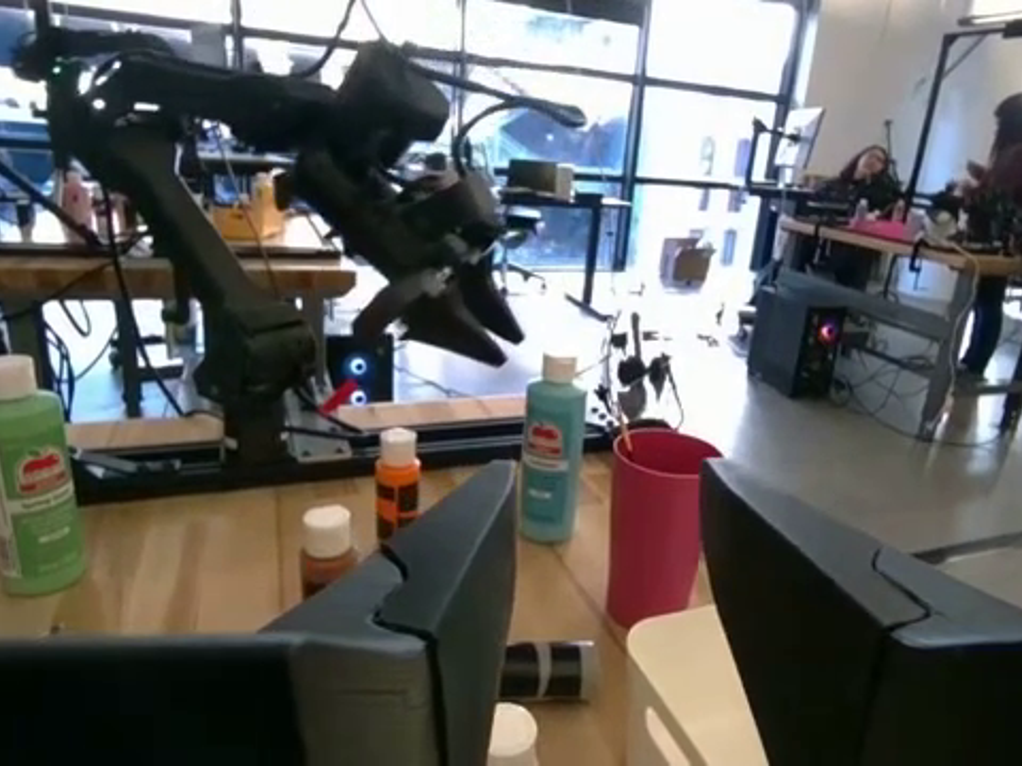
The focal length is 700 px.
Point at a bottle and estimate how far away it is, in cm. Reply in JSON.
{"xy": [15, 418], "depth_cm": 43.2}
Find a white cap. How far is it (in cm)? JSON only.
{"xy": [5, 371], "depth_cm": 43.3}
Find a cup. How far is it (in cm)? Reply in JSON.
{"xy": [654, 479], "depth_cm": 44.4}
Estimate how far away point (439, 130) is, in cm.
47.9
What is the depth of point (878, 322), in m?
3.293
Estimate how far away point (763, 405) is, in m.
3.440
